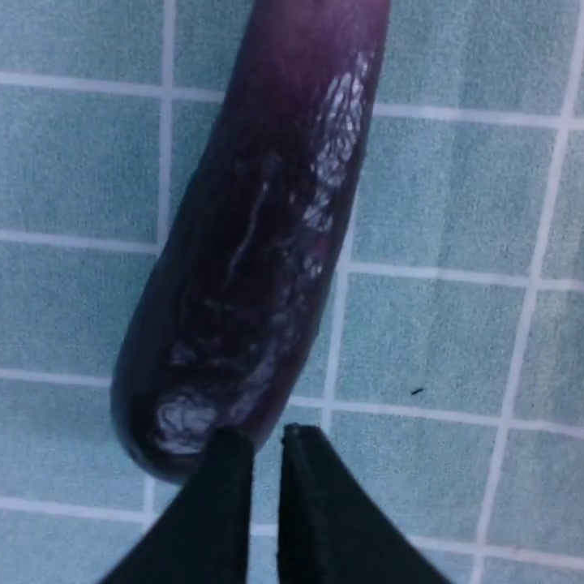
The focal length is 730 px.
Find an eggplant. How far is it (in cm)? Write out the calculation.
Location: (222, 329)
Endpoints: (180, 202), (336, 263)
Size in the image = √((336 − 180)² + (263 − 202)²) = 168 px
Real size ≈ 3.7 cm
Depth = focal length × real size ÷ size in the image = 730 × 3.7 ÷ 168 = 16.1 cm
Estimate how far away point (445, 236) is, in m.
0.18
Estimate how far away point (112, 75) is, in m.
0.18
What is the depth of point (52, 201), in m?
0.19
